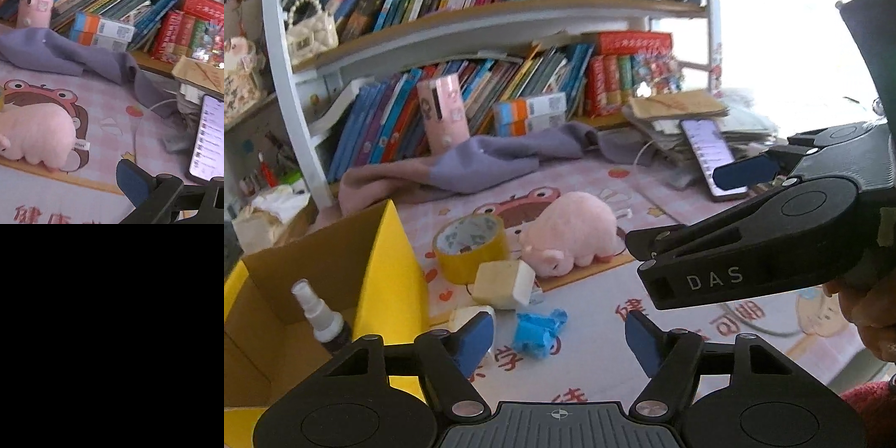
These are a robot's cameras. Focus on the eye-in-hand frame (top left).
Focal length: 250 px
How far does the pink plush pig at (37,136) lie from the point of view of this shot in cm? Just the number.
27.6
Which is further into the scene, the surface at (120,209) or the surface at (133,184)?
surface at (120,209)
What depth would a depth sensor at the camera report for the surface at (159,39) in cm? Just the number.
65.1
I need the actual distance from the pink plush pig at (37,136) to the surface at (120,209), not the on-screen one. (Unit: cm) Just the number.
13.7
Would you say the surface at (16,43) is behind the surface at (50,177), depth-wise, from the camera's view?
yes
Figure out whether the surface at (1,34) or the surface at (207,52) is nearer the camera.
surface at (1,34)
